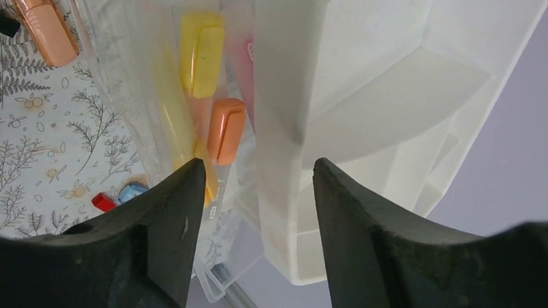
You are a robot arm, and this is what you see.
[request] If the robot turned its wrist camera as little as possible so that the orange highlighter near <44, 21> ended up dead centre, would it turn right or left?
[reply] left
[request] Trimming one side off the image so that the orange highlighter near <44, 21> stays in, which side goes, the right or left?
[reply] right
